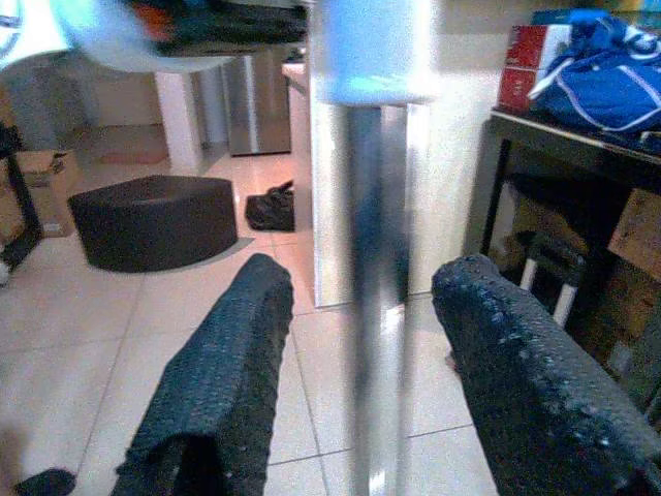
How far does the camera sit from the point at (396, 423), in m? 0.108 m
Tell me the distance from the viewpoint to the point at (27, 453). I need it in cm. 98.8 cm
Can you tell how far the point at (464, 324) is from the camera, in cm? 8.8 cm
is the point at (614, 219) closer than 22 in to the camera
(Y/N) N
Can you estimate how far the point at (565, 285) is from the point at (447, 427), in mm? 422 mm
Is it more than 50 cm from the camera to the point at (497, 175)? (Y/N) Y
